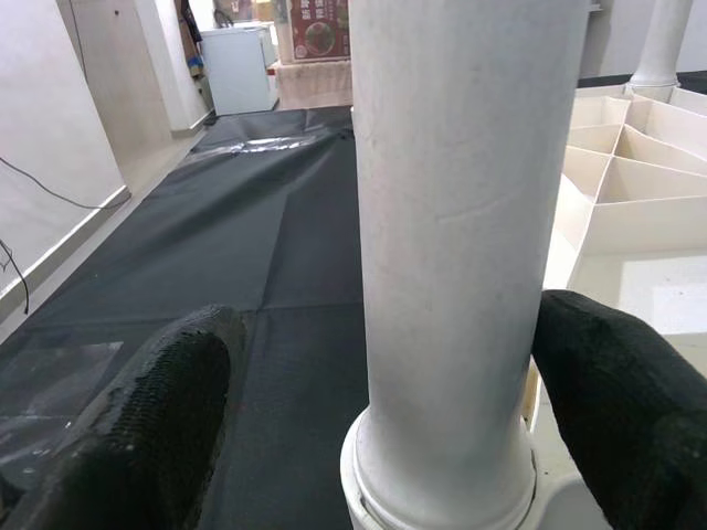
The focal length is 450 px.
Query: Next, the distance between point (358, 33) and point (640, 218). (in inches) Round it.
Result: Around 11 in, point to point.
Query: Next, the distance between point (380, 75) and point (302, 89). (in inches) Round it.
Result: Around 62 in, point to point.
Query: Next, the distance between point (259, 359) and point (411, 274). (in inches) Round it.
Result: Around 7 in, point to point.
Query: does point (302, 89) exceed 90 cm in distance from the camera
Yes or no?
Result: Yes.
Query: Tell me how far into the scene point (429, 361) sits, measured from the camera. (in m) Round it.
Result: 0.08 m or so.
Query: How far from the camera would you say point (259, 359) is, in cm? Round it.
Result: Its depth is about 25 cm.
